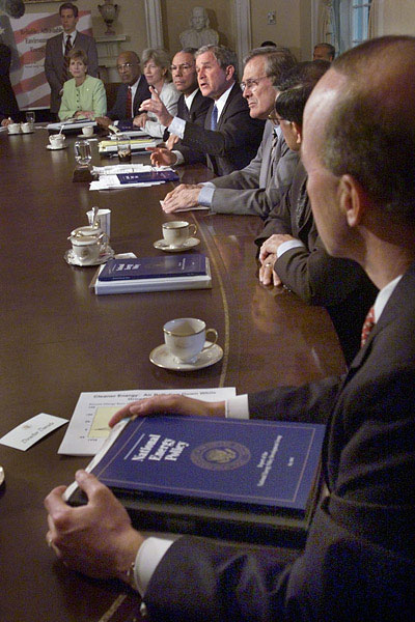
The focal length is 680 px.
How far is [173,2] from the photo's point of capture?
9016 mm

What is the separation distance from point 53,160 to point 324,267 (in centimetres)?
293

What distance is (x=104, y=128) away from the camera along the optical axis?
5840mm

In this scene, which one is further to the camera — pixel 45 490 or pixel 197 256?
pixel 197 256

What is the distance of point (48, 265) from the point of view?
2135 mm

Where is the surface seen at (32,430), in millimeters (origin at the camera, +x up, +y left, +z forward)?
(-211, 308, 1193)

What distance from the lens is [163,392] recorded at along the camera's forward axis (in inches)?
51.1

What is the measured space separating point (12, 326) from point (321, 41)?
7.63m

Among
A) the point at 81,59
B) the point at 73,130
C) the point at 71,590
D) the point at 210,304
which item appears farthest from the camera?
the point at 81,59

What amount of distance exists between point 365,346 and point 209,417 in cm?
34

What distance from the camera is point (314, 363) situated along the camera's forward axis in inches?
54.7

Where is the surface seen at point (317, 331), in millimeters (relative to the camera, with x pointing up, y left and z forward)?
(-46, -253, 1548)

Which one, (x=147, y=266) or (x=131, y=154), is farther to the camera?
(x=131, y=154)

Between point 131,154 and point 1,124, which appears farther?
point 1,124

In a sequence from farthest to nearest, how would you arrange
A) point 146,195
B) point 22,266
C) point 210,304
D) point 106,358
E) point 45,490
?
point 146,195
point 22,266
point 210,304
point 106,358
point 45,490

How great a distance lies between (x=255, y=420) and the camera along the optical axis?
1.07 metres

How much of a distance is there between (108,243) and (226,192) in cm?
66

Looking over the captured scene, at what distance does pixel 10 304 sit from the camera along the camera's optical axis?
6.01ft

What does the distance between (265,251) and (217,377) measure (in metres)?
0.77

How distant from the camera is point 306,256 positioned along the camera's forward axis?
6.33 feet

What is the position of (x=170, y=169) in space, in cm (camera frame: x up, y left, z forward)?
(76, 20, 362)

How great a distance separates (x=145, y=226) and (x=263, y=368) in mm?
1265

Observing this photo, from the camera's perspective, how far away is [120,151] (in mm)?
4055
